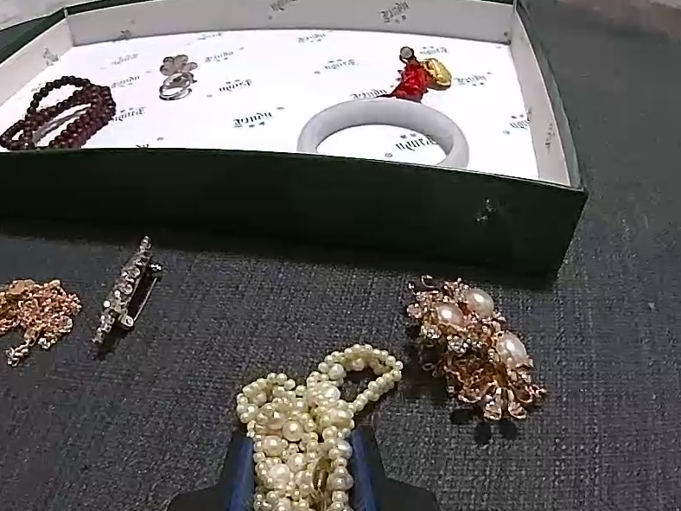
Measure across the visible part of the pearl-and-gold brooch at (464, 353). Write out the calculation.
Actual size ≈ 2.5 cm
Edges: (433, 376), (506, 324)
Apparent size = sqrt((506 - 433)^2 + (376 - 324)^2) = 90 px
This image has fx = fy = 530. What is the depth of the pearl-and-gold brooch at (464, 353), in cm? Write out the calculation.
Distance from the camera = focal length * actual size / apparent size = 530 * 2.5 / 90 = 14.7 cm
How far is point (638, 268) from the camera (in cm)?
16.2
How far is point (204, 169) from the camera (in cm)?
16.3
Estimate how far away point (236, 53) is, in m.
0.290
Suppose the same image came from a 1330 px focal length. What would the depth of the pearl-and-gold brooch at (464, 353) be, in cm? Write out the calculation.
Distance from the camera = focal length * actual size / apparent size = 1330 * 2.5 / 90 = 36.9 cm
